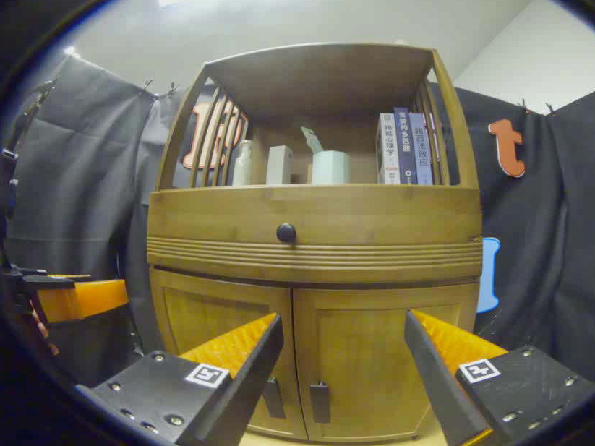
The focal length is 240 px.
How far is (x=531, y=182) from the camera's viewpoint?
20.69 inches

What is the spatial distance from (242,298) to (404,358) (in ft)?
0.802

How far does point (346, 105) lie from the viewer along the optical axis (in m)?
0.620

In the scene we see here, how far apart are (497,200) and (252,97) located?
3.017ft

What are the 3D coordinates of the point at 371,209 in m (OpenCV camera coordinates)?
(0.087, -0.018, 0.264)

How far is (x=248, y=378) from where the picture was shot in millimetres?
80

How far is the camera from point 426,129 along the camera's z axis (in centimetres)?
44.0

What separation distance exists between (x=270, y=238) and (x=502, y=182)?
0.845m

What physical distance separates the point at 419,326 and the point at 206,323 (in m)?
0.319

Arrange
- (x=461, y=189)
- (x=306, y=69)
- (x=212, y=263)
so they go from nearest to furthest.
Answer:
(x=461, y=189), (x=212, y=263), (x=306, y=69)

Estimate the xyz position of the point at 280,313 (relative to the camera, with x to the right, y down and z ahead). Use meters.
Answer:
(-0.026, 0.134, 0.284)

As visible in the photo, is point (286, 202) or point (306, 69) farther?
point (306, 69)

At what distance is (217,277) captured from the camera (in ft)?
1.033

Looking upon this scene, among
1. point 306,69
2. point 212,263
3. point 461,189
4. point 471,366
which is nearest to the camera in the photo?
point 471,366

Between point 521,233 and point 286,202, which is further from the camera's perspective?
point 521,233

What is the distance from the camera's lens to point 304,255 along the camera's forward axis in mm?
274

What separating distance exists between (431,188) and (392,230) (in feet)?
0.267

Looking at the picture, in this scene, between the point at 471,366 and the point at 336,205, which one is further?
the point at 336,205

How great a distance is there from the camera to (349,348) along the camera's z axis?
263 mm

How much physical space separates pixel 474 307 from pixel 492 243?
0.578 meters

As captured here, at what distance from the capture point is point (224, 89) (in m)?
0.553

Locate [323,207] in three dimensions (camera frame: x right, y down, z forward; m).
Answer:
(0.031, -0.021, 0.277)

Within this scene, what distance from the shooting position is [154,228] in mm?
340
